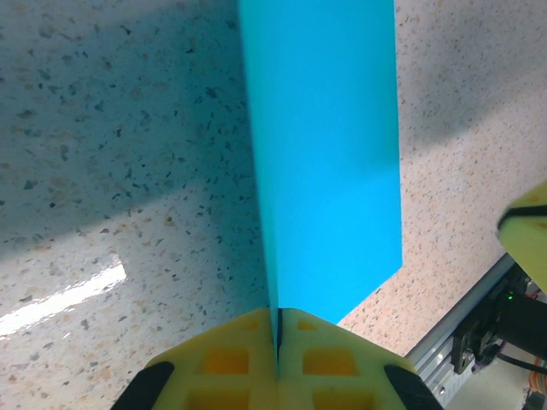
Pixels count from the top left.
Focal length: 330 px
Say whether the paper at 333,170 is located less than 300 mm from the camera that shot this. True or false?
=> true
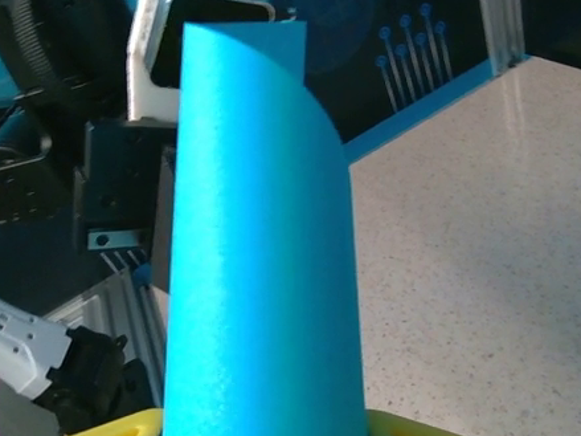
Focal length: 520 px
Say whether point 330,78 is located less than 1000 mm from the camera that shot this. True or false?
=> true
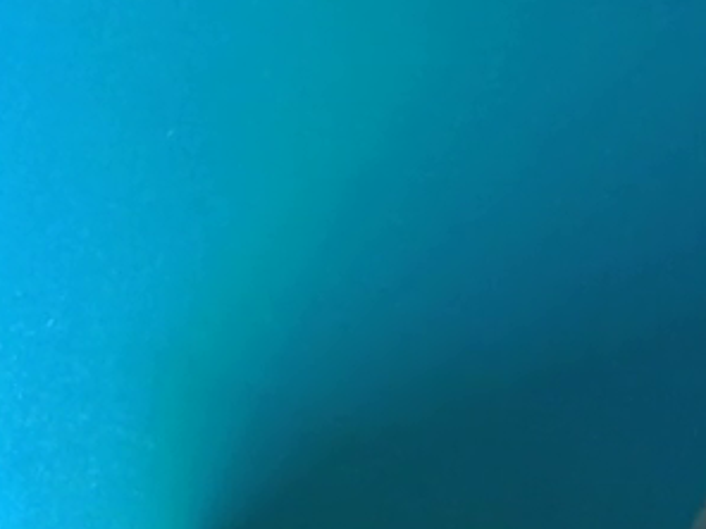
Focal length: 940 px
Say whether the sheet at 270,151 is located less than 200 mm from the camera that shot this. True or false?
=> true
